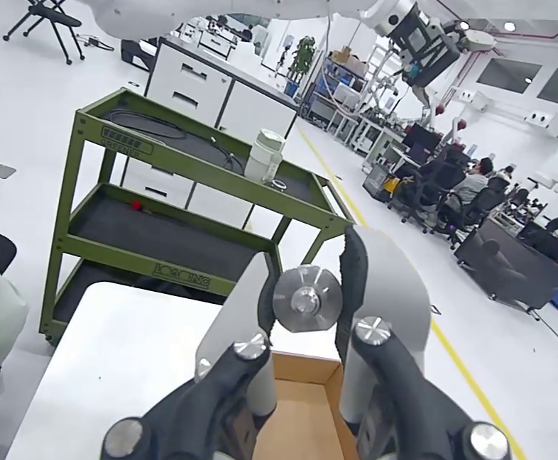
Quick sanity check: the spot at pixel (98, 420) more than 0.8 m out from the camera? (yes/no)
no
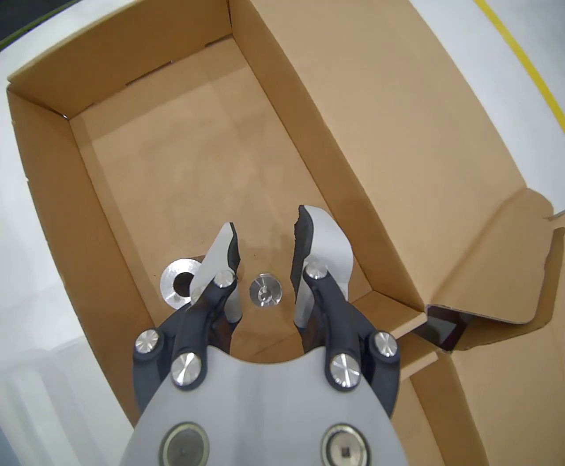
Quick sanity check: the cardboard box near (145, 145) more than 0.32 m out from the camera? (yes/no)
no
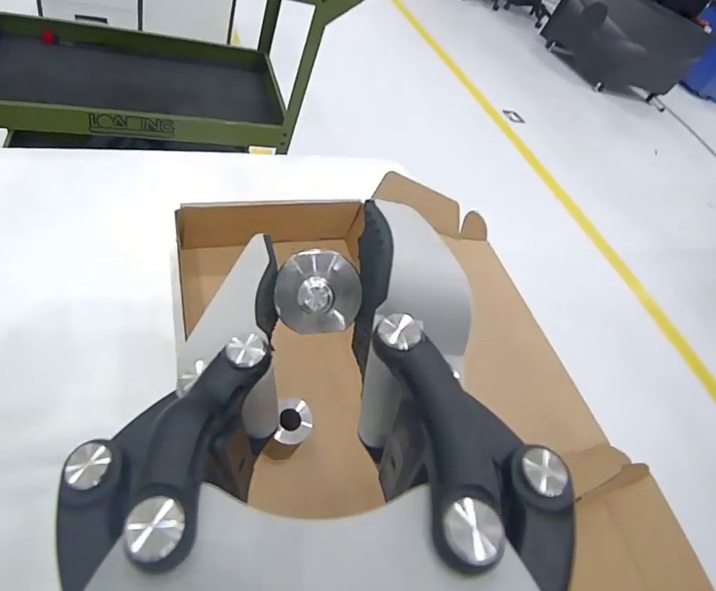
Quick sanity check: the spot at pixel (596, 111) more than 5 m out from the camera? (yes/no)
no
